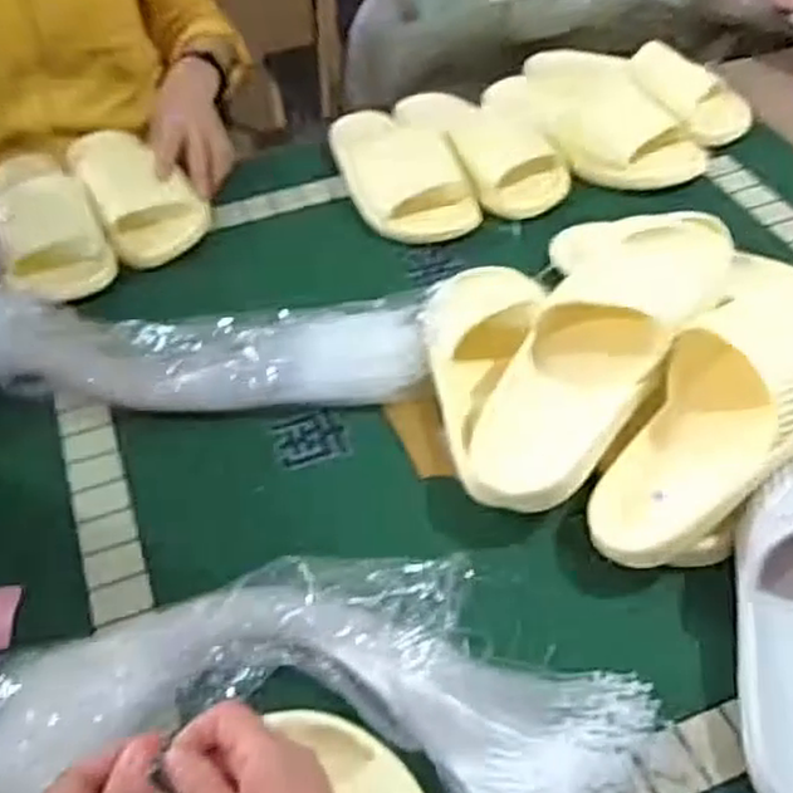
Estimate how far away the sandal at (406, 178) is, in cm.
92.0
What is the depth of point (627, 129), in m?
0.921
